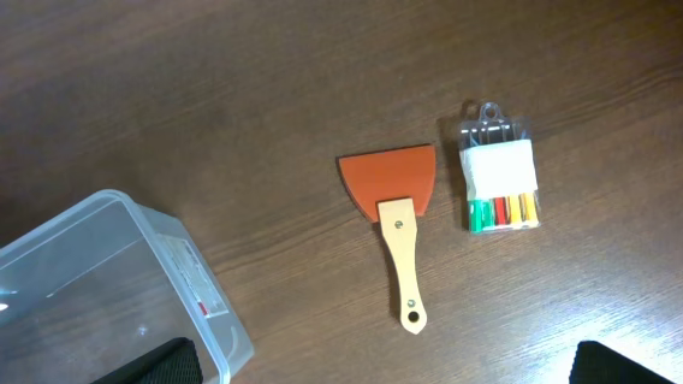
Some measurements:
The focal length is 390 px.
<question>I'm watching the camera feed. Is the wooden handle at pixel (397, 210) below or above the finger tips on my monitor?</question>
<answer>above</answer>
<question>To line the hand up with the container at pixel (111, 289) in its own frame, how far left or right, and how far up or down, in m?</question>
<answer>left: 0.274 / down: 0.159</answer>
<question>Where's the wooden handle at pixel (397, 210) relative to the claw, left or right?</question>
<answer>right</answer>
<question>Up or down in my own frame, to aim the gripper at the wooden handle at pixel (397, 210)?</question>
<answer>down</answer>
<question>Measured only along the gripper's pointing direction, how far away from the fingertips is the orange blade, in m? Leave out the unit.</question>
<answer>0.304</answer>
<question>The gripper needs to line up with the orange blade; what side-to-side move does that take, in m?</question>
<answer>right: 0.006</answer>
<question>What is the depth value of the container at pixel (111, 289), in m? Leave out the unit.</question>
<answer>0.390</answer>
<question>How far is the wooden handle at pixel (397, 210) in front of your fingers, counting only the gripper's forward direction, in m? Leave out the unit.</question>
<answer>0.279</answer>
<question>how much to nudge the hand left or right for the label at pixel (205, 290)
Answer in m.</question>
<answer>left: 0.165</answer>
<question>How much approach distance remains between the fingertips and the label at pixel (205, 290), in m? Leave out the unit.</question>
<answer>0.226</answer>
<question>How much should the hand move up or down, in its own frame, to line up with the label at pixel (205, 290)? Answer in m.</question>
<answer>down: 0.142</answer>
